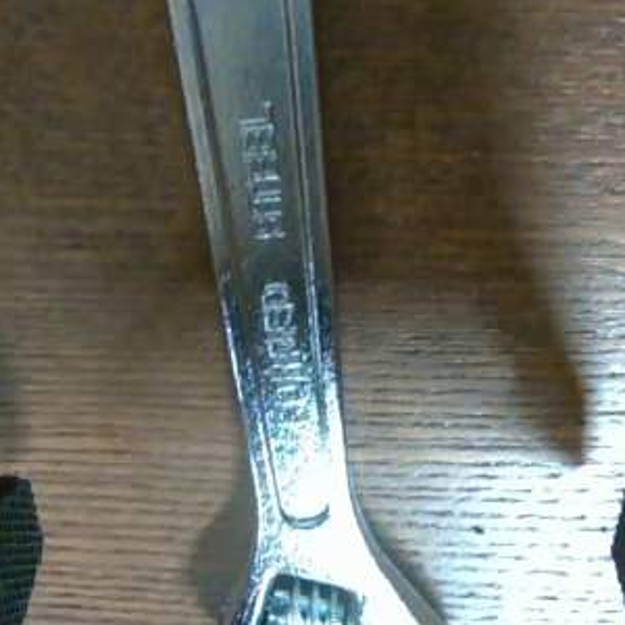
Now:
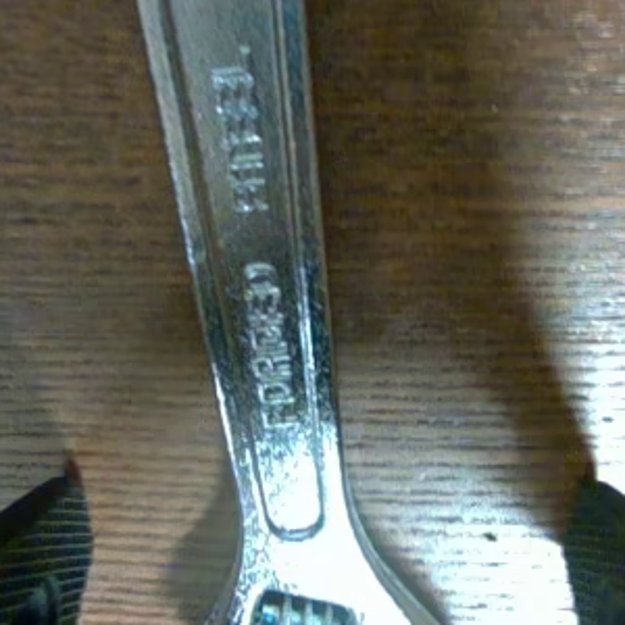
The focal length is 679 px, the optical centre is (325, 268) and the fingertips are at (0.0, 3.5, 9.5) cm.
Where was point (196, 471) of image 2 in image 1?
[217, 468]
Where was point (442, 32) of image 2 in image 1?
[432, 90]
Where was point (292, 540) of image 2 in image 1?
[302, 528]
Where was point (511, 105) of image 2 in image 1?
[490, 150]
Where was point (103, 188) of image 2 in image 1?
[142, 219]
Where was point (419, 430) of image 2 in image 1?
[414, 431]
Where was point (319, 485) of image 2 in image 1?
[326, 479]
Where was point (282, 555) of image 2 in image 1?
[292, 541]
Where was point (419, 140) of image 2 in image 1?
[413, 179]
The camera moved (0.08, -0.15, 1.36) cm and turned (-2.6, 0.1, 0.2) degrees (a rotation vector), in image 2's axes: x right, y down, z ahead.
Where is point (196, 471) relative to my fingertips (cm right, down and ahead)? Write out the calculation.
In image 1: (217, 468)
Lens distortion: small
Without the rotation = (217, 468) rotated by (2.6, -0.1, -0.2) degrees = (218, 435)
Parallax in y = 435 - 471 = -36 px
Pixels from centre = 435 - 268 = 167 px
Depth = (focal length · move down - pixels from centre · move ahead) / parallax = (679 · (-0.15) - 167 · 1.36) / (-36) = (-101.85 - 227.12) / (-36) = -328.97 / (-36) = 9.1 cm
Right of the camera = (x - centre x) · depth / focal length = (196 - 325) · 9.1 / 679 = -1.7 cm
Down from the camera = (y - centre y) · depth / focal length = (471 - 268) · 9.1 / 679 = 2.7 cm
Offset = (right, down, depth) - fingertips = (-1.7, 2.7, 9.1) - (0.0, 3.5, 9.5) = (-1.7, -0.8, -0.4) cm
Between the fingers? yes
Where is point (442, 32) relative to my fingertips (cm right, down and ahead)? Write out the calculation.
In image 1: (432, 90)
Lens distortion: small, but there's too little parallax to triangulate reliably
Depth ≈ 7.5 cm
Right of the camera = (x - centre x) · depth / focal length = (442 - 325) · 7.5 / 679 = 1.3 cm
Down from the camera = (y - centre y) · depth / focal length = (32 - 268) · 7.5 / 679 = -2.6 cm
Offset = (right, down, depth) - fingertips = (1.3, -2.6, 7.5) - (0.0, 3.5, 9.5) = (1.3, -6.1, -2.0) cm
Between the fingers? no
